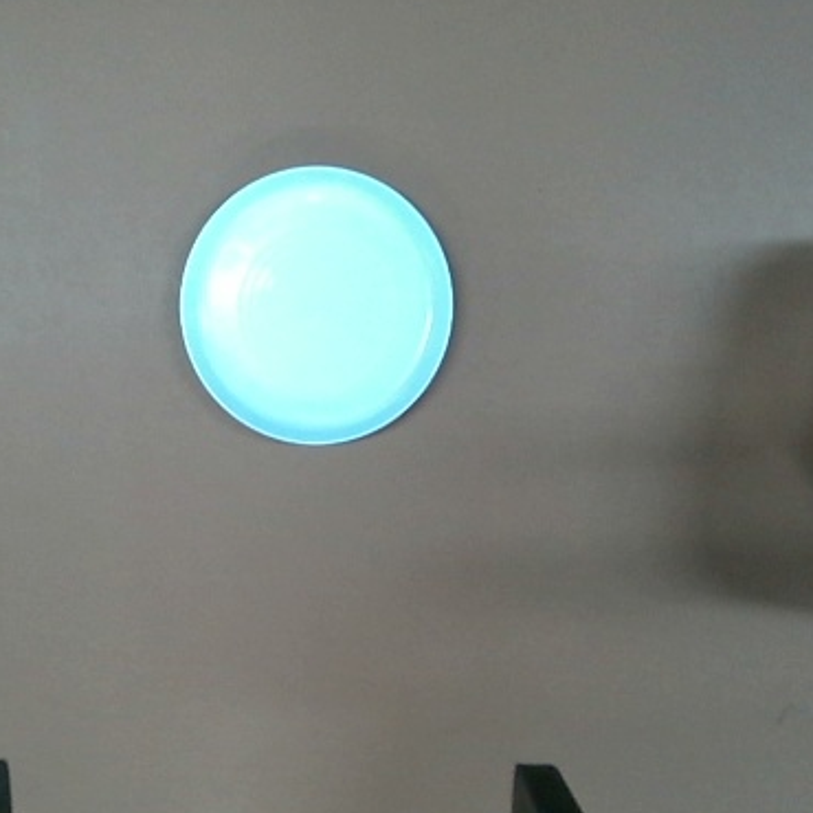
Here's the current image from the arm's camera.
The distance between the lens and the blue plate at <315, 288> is 0.585 m.
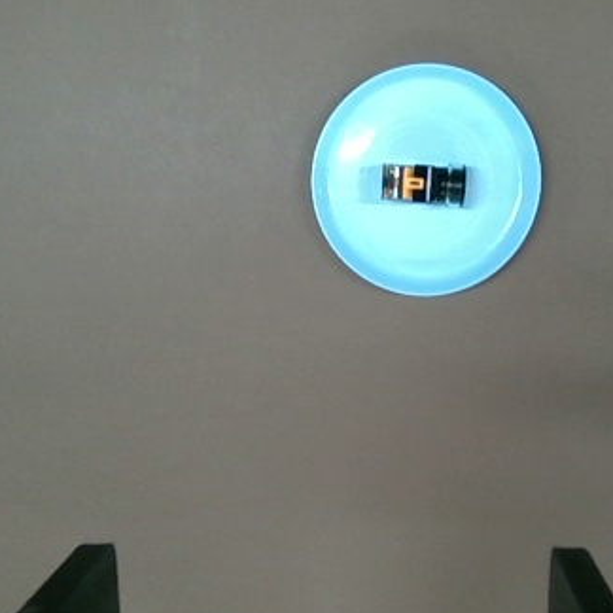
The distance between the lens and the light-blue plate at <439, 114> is 0.595 m.
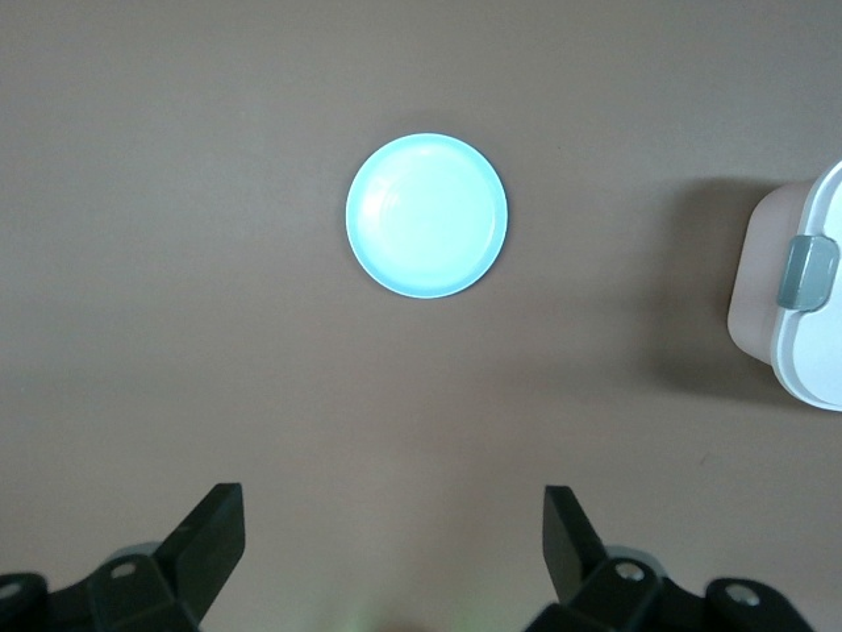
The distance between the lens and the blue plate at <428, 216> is 0.593 m.
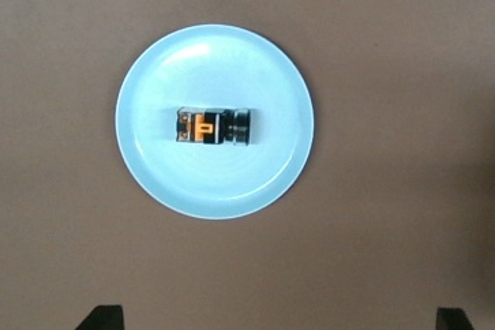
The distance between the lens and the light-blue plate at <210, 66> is 0.498 m.
